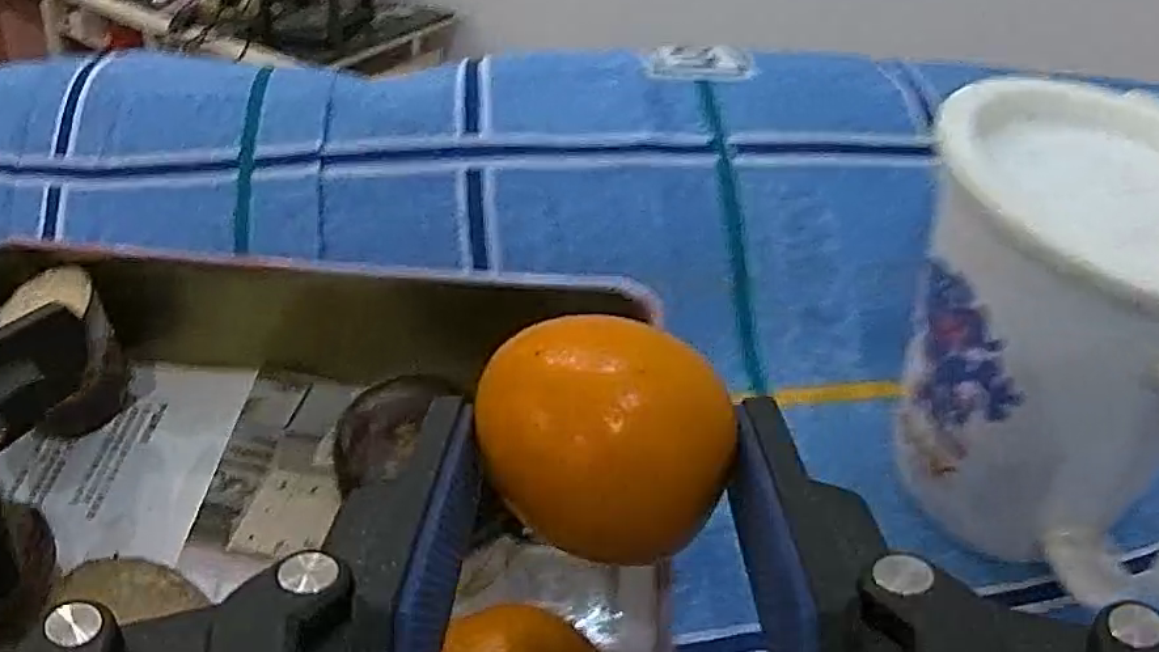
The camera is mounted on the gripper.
Q1. The white printed mug is the target. Which way does the orange at x=605, y=424 have to move in the image to reach it, right or left?
A1. Right.

Q2. Going by the picture alone, is the white printed mug up or down from the orange at x=605, y=424? One word.
A2. Up.

Q3. From this view, does the orange at x=605, y=424 appear narrower than 0.02 metres? Yes or no?
A3. No.

